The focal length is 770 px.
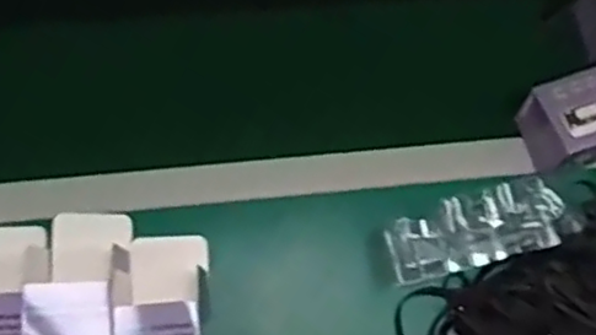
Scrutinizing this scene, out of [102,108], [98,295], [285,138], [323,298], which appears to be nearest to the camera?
[98,295]

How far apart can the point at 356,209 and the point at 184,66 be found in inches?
10.70

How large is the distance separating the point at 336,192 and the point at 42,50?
34.5cm

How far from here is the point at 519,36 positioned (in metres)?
0.929

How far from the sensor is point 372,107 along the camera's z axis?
3.189ft

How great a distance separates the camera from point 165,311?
699 millimetres

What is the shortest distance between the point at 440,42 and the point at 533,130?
181mm

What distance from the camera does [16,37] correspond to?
79.8 centimetres

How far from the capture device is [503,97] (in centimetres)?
96.0

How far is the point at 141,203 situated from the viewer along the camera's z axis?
2.559ft

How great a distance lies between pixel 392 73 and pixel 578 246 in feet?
1.024

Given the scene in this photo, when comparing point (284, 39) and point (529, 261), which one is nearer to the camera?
point (529, 261)

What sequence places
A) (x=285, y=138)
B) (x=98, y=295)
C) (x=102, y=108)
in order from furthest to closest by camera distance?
(x=285, y=138)
(x=102, y=108)
(x=98, y=295)

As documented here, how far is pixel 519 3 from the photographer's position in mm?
915

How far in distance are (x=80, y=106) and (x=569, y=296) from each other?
552 mm

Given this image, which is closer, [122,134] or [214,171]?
[214,171]

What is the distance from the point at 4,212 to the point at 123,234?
12.0 centimetres

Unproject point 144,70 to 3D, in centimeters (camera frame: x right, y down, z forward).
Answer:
(-17.6, -11.1, 88.5)

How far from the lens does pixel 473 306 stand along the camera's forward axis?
769 mm

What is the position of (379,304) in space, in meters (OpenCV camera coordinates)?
(0.082, 0.139, 0.768)

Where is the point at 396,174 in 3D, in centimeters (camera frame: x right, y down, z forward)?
(10.6, 0.9, 84.0)

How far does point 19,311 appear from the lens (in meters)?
0.670

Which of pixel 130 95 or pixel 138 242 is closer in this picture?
pixel 138 242
